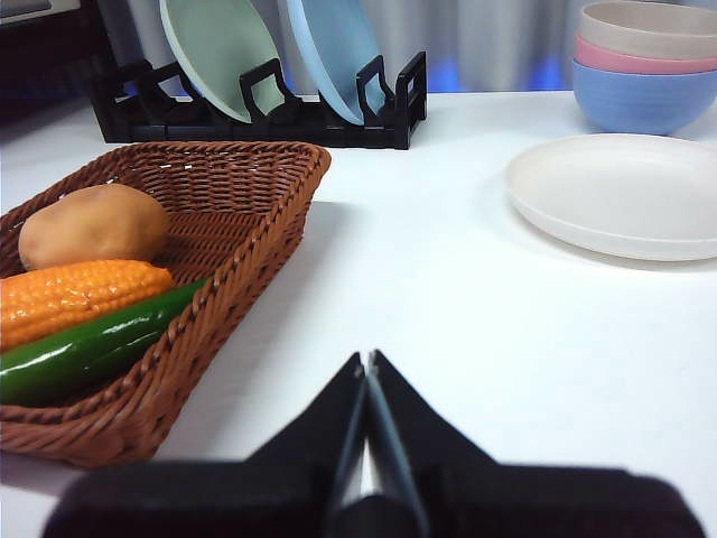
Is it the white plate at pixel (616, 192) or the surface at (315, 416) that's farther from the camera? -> The white plate at pixel (616, 192).
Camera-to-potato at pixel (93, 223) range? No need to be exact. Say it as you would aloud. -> Twelve inches.
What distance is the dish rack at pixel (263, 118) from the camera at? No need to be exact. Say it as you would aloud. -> Twenty-three inches.
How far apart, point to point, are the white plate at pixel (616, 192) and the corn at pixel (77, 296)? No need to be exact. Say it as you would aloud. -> Sixteen inches.
